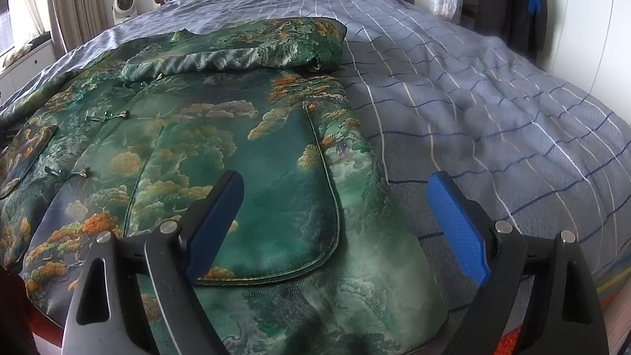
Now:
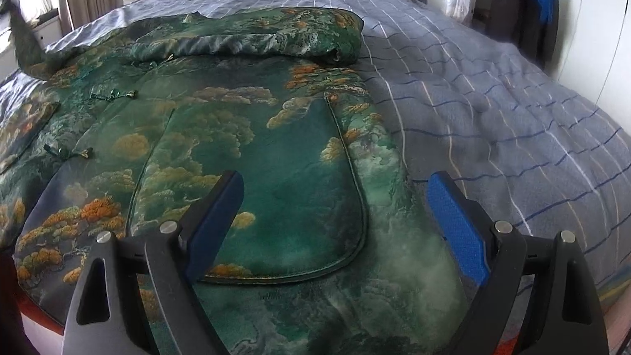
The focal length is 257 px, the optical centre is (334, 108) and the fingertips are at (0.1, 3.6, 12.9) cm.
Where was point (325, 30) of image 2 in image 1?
[305, 40]
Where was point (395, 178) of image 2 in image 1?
[368, 180]
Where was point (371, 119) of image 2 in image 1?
[347, 124]
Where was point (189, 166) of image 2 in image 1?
[177, 180]
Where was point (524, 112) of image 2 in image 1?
[510, 105]
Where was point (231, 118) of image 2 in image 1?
[215, 132]
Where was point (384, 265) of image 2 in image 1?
[358, 265]
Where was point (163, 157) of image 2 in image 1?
[154, 172]
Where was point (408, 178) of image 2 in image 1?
[382, 180]
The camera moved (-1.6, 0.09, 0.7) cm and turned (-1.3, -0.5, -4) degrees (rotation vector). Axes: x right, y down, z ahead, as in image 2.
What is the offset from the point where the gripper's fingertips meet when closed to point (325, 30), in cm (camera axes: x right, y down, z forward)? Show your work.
Match in image 1: (305, 40)
Lens distortion: small
With the camera's turn undone = (305, 40) rotated by (1.3, 0.5, 4) degrees = (312, 32)
Disparity in x = 312 - 325 = -13 px
Pixels from centre = 312 - 334 = -22 px
Depth = (focal length * move right - pixels from centre * move ahead) / disparity = (257 * (-1.6) - (-22) * 0.7) / (-13) = (-411.2 - (-15.4)) / (-13) = -395.8 / (-13) = 30.4 cm
Right of the camera: about -1.2 cm
Down from the camera: about -9.6 cm
From the fingertips = (right, down, depth) - fingertips = (-1.2, -9.6, 30.4) - (0.1, 3.6, 12.9) = (-1.3, -13.2, 17.5) cm
Between the fingers? no
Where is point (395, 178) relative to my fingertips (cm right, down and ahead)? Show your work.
Match in image 1: (368, 180)
Lens distortion: small
With the camera's turn undone = (368, 180) rotated by (1.3, 0.5, 4) degrees = (365, 176)
Disparity in x = 365 - 395 = -30 px
Pixels from centre = 365 - 334 = 31 px
Depth = (focal length * move right - pixels from centre * move ahead) / disparity = (257 * (-1.6) - 31 * 0.7) / (-30) = (-411.2 - 21.7) / (-30) = -432.9 / (-30) = 14.4 cm
Right of the camera: about 3.6 cm
Down from the camera: about 4.1 cm
From the fingertips = (right, down, depth) - fingertips = (3.6, 4.1, 14.4) - (0.1, 3.6, 12.9) = (3.5, 0.5, 1.5) cm
Between the fingers? maybe
